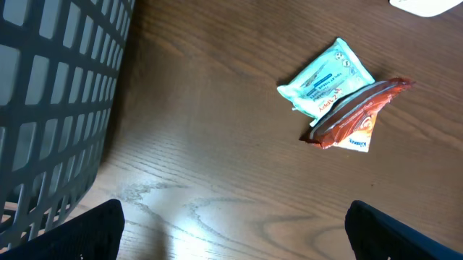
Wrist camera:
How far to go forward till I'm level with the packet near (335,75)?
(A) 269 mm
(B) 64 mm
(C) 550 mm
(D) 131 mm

(A)

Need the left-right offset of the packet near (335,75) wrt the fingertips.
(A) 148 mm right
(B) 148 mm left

(A)

